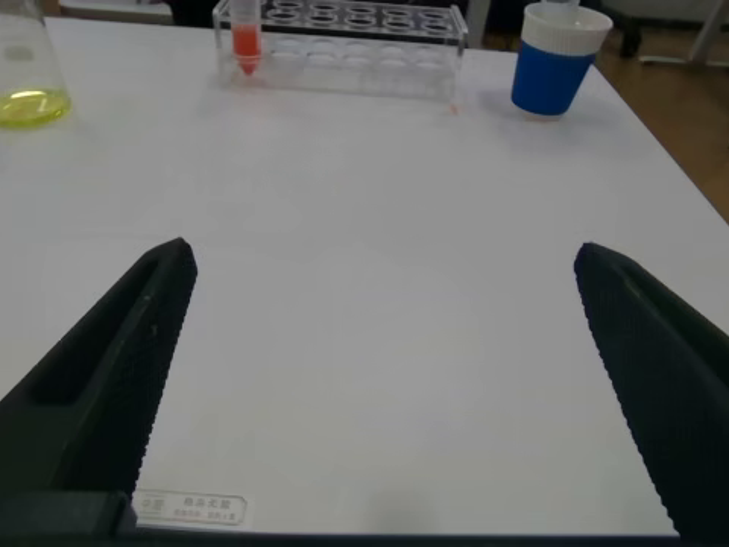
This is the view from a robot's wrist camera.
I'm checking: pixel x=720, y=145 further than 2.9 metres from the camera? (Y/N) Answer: N.
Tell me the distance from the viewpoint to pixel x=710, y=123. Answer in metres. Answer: Estimated at 2.239 metres.
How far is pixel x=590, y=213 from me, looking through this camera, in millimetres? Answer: I'd say 393 millimetres.
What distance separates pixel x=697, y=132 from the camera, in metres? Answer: About 2.167 metres.
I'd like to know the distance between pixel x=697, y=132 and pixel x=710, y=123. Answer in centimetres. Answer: Approximately 13.8 centimetres.
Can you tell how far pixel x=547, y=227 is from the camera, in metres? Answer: 0.375 metres, roughly.
